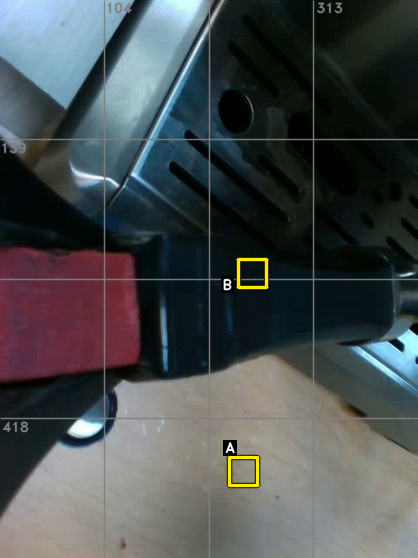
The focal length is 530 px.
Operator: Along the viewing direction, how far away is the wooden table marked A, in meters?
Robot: About 0.307 metres
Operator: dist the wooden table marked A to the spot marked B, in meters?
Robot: About 0.228 metres
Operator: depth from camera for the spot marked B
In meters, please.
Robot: About 0.107 metres
